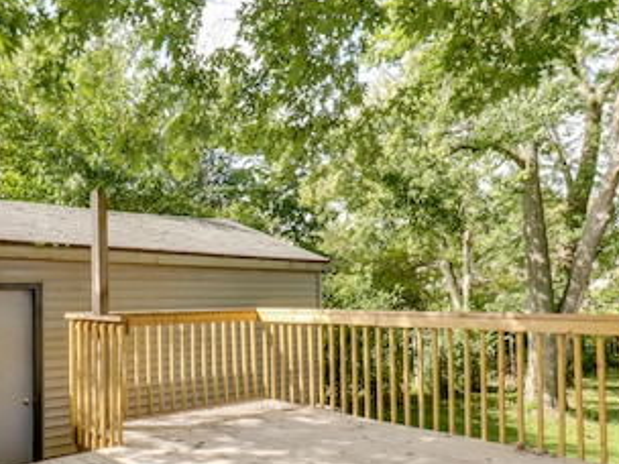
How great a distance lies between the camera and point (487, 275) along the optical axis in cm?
1648

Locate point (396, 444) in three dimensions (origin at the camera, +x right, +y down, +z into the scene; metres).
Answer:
(0.66, 1.71, 4.59)

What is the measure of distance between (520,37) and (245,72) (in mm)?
2265

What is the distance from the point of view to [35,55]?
461 centimetres

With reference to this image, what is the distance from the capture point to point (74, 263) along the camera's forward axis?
251 inches

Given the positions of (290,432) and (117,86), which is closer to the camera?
(290,432)

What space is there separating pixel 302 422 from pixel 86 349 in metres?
2.13

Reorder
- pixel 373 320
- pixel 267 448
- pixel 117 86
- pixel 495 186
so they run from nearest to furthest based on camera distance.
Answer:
1. pixel 267 448
2. pixel 373 320
3. pixel 495 186
4. pixel 117 86

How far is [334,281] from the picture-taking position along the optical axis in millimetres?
14202

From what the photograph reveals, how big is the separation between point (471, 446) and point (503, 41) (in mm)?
3427

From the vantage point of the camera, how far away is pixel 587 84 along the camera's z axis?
13668 mm

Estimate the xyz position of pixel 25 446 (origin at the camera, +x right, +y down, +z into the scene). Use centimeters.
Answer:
(-321, 243, 571)

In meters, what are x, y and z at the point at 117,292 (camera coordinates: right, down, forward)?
(-2.45, 0.76, 6.84)

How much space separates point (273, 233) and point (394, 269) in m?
3.70

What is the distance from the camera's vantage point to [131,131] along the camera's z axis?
5.25 meters

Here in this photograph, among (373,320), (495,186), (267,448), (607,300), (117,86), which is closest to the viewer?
(267,448)

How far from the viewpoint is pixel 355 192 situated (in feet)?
42.4

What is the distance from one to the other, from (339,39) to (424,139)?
310 inches

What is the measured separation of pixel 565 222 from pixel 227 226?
25.9 ft

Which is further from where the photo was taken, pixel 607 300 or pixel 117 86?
pixel 607 300

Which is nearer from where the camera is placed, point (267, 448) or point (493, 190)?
point (267, 448)

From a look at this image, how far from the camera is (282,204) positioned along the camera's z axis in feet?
57.0

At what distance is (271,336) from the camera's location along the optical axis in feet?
19.6
